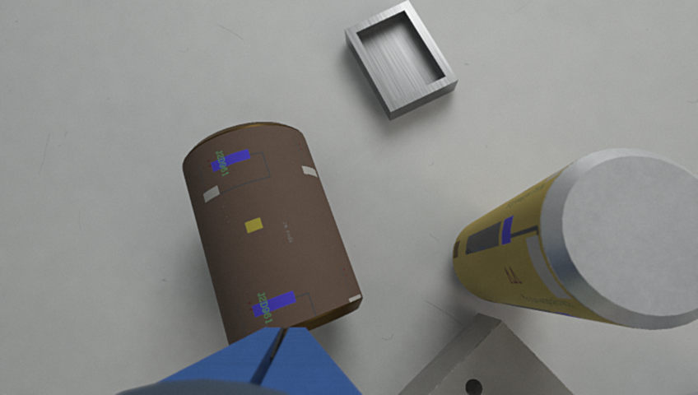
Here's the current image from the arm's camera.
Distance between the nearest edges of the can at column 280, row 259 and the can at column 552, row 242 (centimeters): 5.9
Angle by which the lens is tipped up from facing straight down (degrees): 14
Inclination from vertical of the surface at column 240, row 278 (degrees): 70
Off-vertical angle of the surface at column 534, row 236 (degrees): 0
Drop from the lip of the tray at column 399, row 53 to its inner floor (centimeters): 0.8
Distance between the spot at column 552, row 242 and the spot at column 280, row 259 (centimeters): 11.2
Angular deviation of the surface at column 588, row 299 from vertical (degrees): 45
